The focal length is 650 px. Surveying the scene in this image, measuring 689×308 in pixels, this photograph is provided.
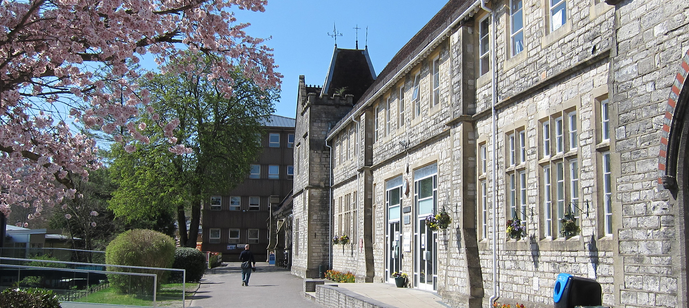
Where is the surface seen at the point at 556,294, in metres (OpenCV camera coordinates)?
(2.66, 1.76, 8.13)

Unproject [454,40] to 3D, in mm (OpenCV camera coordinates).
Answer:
(2450, -2535, 14423)

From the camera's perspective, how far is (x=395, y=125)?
20.2 m

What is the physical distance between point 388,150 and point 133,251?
8319mm

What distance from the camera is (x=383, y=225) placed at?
21.1 metres

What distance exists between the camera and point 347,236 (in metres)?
25.5

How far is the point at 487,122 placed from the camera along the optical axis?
511 inches

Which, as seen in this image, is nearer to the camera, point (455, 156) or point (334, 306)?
point (455, 156)

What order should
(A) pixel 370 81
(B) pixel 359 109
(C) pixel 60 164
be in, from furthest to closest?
(A) pixel 370 81 > (B) pixel 359 109 > (C) pixel 60 164

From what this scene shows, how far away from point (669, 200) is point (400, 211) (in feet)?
39.5

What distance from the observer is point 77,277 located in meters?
12.5

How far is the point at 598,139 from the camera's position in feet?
30.7

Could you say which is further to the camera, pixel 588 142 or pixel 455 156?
pixel 455 156

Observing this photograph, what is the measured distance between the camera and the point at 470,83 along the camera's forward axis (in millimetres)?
13708

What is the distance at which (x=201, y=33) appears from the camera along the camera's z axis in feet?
27.9

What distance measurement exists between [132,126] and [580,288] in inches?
235

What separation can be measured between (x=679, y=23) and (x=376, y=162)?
14933mm

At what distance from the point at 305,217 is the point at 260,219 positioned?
81.2 feet

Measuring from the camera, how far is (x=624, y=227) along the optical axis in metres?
8.23

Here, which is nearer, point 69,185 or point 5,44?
point 5,44

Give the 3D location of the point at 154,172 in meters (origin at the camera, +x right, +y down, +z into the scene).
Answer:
(-10.33, 0.99, 35.16)

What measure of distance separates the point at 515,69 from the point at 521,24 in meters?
0.85

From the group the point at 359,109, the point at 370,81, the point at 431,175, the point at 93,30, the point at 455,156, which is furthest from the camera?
the point at 370,81
